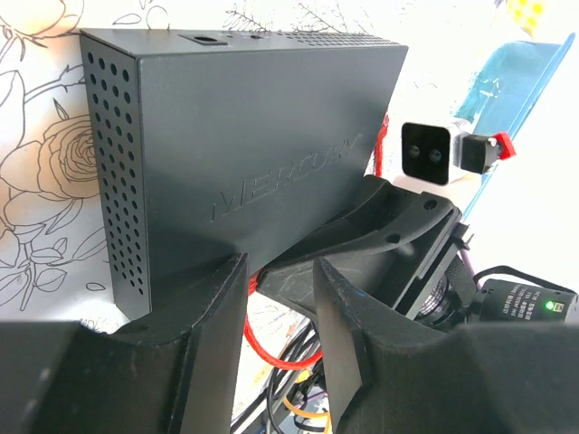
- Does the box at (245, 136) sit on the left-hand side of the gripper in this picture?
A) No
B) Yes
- B) Yes
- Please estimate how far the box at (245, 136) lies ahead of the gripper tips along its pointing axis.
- 1.0 cm.
